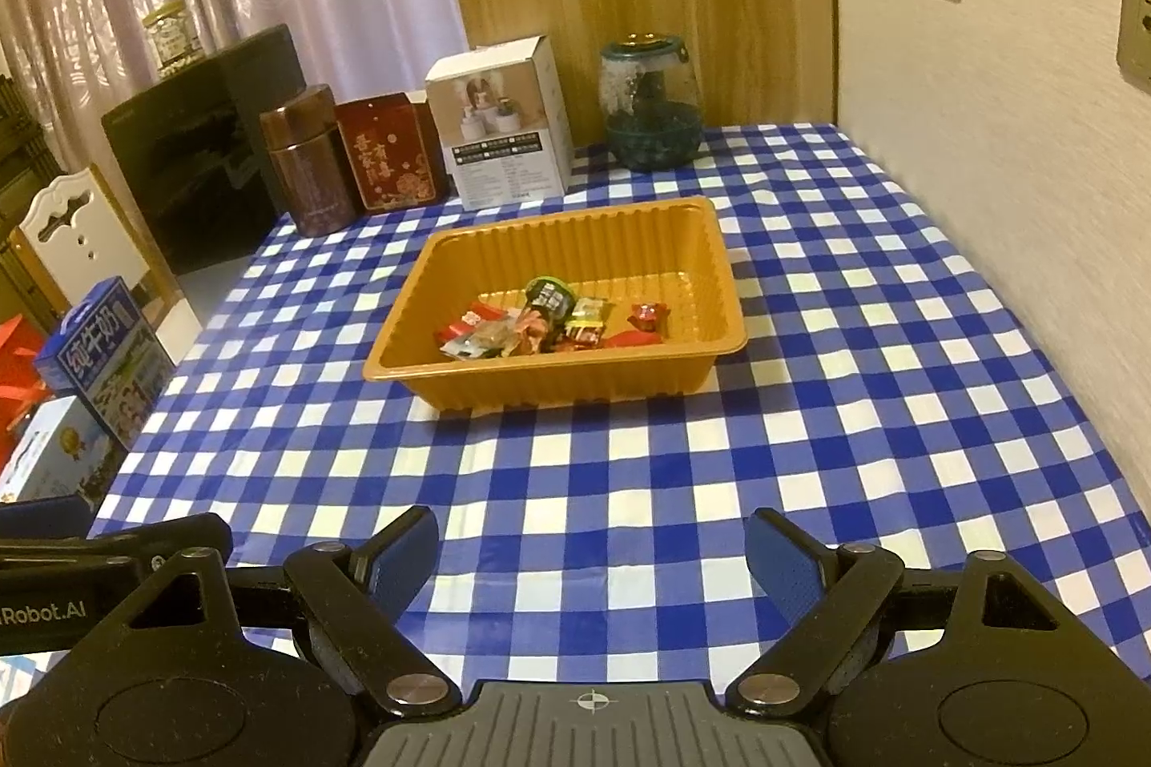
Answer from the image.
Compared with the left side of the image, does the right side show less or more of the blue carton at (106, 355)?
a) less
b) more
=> a)
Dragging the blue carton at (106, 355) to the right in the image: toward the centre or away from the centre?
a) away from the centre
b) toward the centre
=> b)
